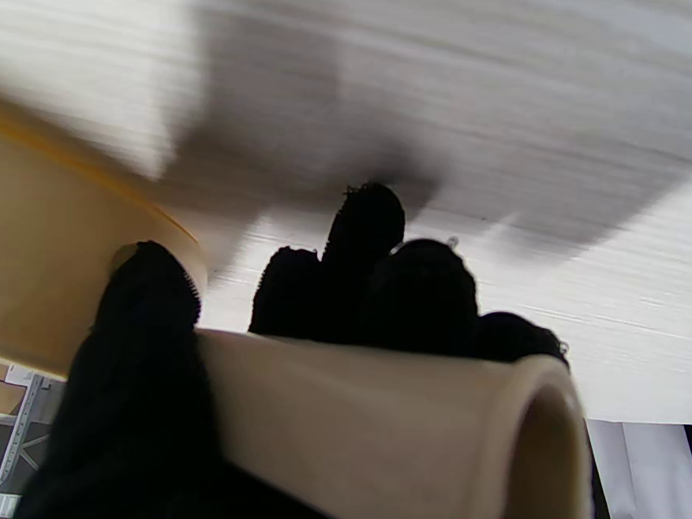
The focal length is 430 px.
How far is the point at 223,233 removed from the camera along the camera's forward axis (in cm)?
15.0

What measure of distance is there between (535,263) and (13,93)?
0.453 feet

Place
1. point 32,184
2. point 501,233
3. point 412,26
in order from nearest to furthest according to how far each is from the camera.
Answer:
point 412,26 → point 32,184 → point 501,233

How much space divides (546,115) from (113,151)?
9.6cm

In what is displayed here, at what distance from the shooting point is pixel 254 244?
0.155 meters

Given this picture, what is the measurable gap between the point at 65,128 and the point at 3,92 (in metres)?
0.013

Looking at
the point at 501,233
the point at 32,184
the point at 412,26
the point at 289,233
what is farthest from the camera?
the point at 289,233

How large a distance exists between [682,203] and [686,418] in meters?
0.491

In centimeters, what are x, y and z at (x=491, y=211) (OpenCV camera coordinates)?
(3.6, -1.2, 10.5)

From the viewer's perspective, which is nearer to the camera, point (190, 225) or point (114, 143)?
point (114, 143)

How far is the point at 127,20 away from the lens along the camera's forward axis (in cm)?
6.9

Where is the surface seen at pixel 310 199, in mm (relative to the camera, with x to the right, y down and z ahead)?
(-9, -16, 115)

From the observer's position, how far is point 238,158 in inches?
4.04

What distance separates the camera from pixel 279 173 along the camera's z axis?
106 millimetres

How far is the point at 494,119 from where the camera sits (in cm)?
7.5

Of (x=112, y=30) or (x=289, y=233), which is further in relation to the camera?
(x=289, y=233)

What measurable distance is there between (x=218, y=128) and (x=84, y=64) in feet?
0.083

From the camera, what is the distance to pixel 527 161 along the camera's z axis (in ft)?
0.275

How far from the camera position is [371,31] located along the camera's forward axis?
6.3cm

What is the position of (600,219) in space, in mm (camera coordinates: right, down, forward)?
(60, -9, 99)

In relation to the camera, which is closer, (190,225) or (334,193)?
(334,193)

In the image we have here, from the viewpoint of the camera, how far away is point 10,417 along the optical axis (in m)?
0.689
